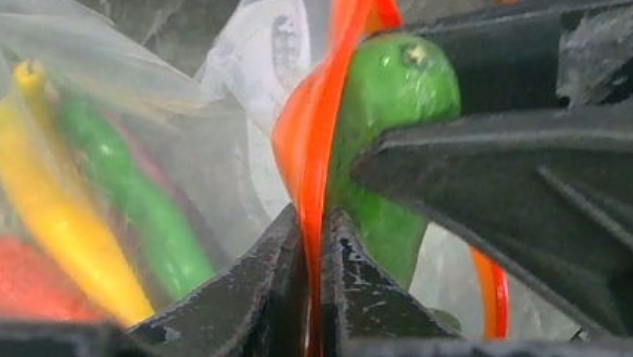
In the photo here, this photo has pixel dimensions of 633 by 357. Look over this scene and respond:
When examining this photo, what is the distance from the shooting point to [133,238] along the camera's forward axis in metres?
0.298

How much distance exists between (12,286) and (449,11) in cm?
36.3

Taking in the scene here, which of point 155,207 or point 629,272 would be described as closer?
point 629,272

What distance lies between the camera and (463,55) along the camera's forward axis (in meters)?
0.148

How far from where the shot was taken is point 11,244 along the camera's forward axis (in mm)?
321

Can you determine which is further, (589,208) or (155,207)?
(155,207)

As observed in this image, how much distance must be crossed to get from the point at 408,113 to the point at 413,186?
18mm

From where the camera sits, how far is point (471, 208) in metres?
0.138

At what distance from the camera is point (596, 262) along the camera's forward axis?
14.7 centimetres

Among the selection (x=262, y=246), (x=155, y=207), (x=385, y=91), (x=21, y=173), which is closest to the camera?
(x=262, y=246)

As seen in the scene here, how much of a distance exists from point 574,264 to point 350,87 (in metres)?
0.066

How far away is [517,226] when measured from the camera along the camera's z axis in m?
0.141

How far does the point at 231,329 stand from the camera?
3.05 inches

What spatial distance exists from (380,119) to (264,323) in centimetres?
6.8

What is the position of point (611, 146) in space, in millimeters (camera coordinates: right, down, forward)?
(55, -6, 117)

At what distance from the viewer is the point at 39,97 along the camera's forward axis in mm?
330

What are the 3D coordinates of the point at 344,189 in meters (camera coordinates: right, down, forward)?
(0.006, 0.002, 0.144)

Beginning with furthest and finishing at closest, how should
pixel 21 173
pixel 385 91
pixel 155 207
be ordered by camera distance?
pixel 21 173 → pixel 155 207 → pixel 385 91

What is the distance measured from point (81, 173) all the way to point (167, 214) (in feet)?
0.179

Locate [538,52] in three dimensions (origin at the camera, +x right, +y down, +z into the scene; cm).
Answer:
(5.2, -3.0, 14.7)

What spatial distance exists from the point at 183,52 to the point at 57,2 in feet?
0.257

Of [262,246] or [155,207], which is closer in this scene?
[262,246]

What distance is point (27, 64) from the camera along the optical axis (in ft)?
1.110
